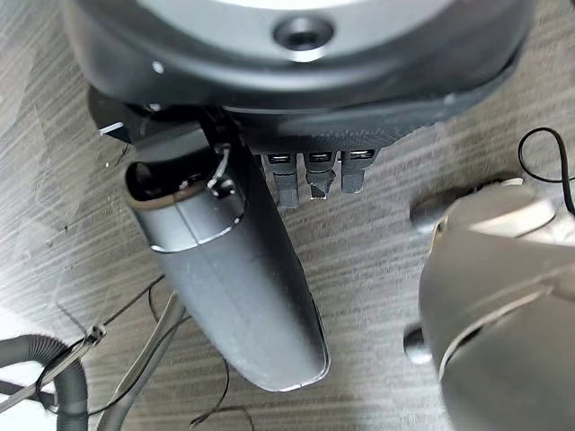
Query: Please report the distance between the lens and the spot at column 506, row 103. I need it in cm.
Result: 50.6 centimeters.
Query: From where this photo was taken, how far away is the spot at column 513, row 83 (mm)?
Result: 499 millimeters.
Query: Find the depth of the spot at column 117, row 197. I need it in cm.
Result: 91.9 centimeters.
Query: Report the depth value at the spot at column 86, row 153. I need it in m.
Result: 0.963 meters.
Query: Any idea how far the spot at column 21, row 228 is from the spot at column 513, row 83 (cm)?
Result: 173.7 centimeters.
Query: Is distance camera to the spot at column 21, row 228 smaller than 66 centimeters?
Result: Nope.
